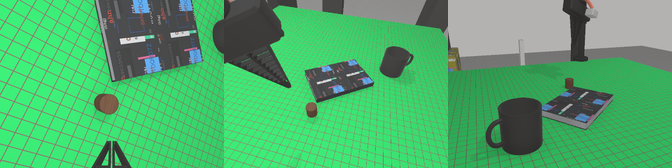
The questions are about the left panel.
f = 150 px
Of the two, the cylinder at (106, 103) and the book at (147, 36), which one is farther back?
the book
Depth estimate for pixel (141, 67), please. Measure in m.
0.282 meters
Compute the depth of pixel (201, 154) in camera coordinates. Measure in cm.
35.8 centimeters
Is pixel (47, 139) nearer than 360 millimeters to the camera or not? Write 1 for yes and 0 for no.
1
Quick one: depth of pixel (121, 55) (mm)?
268 millimeters
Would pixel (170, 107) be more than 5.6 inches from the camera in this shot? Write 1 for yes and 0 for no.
1
